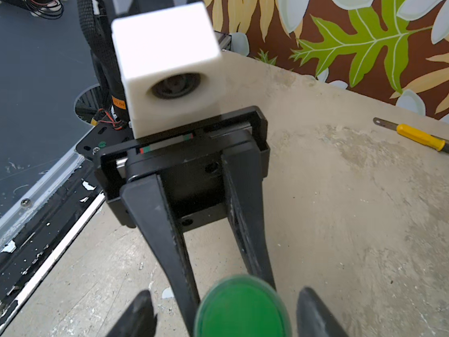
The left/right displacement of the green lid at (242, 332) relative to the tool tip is 0.6 cm to the right.
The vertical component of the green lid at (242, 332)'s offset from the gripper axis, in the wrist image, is 0.3 cm down.
